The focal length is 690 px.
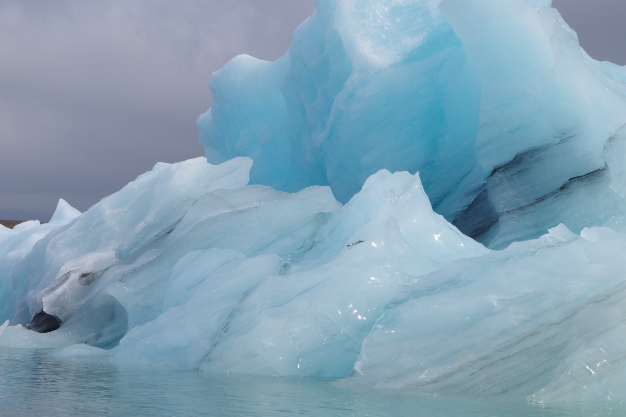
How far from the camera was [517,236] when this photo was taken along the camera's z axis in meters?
8.97

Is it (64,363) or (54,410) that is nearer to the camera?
(54,410)

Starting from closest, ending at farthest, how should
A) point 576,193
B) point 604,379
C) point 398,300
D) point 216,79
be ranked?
1. point 604,379
2. point 398,300
3. point 576,193
4. point 216,79

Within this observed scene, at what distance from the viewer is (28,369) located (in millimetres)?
6113

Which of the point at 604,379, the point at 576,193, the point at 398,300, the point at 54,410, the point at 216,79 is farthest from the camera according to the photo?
the point at 216,79

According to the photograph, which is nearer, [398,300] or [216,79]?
[398,300]

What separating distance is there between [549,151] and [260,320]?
473 cm

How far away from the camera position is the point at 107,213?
10953 mm

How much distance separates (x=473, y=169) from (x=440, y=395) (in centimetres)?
568

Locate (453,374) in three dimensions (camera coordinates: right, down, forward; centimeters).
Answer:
(108, 128, 530)

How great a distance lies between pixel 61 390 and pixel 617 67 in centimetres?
1168

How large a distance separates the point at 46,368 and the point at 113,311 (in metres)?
2.79

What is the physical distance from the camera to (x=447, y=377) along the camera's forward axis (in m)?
5.29

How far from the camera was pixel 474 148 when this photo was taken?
10364 mm

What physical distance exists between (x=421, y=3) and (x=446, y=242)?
15.4 ft

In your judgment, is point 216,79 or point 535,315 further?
point 216,79

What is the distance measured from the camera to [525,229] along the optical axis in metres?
8.98

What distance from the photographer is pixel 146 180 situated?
1138 centimetres

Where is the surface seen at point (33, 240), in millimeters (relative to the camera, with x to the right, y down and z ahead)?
(-5366, 606, 13005)

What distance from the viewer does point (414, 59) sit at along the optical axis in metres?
10.3

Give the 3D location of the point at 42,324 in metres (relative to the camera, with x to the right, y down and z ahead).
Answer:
(-3.99, 1.70, 9.96)

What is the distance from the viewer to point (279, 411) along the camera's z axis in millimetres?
4192

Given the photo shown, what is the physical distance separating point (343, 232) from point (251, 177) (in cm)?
576
